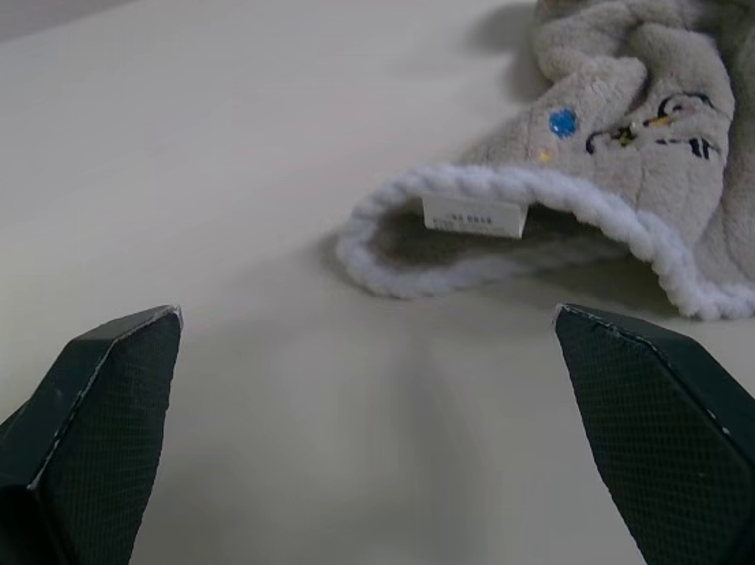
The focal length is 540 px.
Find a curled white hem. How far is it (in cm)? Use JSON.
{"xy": [578, 195], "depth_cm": 13.3}
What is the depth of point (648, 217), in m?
0.140
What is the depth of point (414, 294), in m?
0.164
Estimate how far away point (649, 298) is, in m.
0.155
